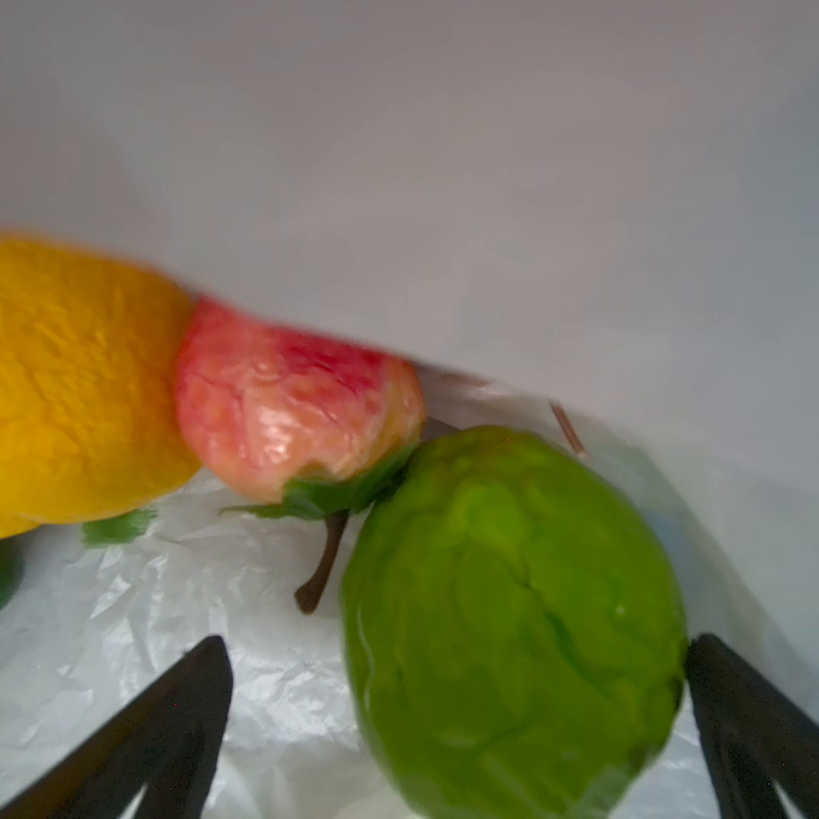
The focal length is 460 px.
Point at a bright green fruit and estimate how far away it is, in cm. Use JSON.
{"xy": [512, 617], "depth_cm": 8.3}
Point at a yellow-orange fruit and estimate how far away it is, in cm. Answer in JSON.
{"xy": [3, 383], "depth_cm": 8.3}
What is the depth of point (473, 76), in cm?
15.3
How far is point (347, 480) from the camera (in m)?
0.094
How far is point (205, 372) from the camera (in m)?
0.089
